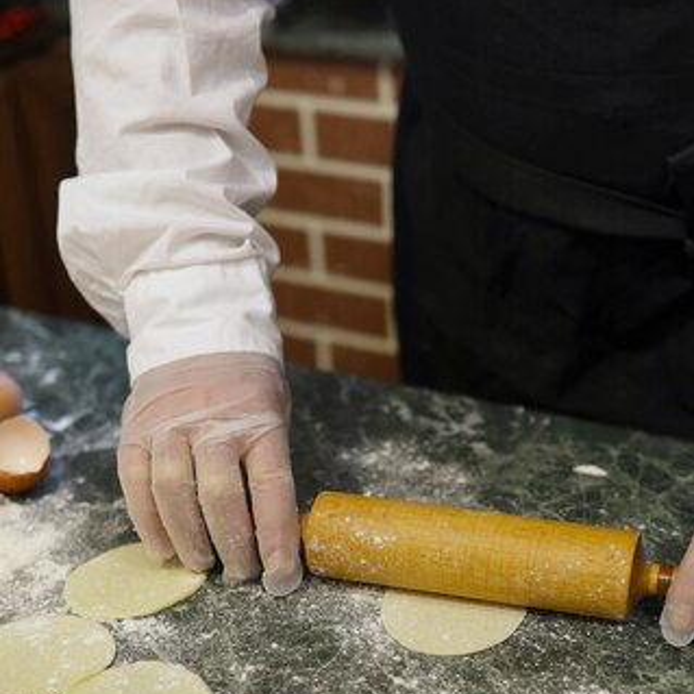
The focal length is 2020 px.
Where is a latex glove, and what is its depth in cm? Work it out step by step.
Position in the image: (214, 466)
Opposite edges: (181, 360), (246, 579)
Size in the image = sqrt((246 - 181)^2 + (579 - 360)^2) = 228 px
Physical size: about 14.3 cm
Depth = focal length * physical size / size in the image = 2020 * 14.3 / 228 = 126.7 cm
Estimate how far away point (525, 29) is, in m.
1.295
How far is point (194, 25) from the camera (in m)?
1.324
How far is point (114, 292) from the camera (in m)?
1.356
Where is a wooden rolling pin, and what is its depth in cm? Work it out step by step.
Position in the image: (479, 553)
Opposite edges: (301, 531), (666, 579)
Size in the image = sqrt((666 - 301)^2 + (579 - 531)^2) = 368 px
Physical size: about 22.1 cm
Depth = focal length * physical size / size in the image = 2020 * 22.1 / 368 = 121.3 cm
